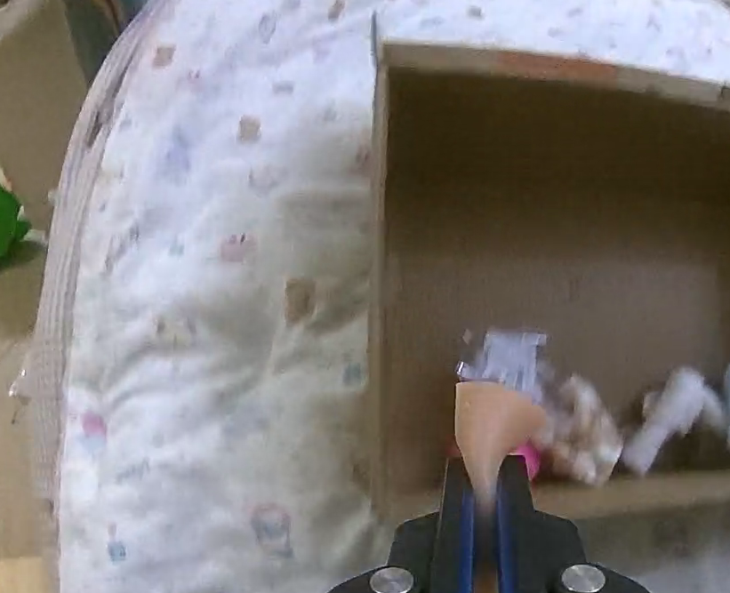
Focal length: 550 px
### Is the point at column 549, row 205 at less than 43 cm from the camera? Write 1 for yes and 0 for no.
1

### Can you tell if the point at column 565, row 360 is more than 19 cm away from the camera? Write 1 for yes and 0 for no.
1

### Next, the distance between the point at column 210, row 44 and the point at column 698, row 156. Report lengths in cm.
36.6 cm

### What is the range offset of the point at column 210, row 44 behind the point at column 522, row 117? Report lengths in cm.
16.0 cm

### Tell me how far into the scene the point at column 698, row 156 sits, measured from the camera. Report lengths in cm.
25.2 cm

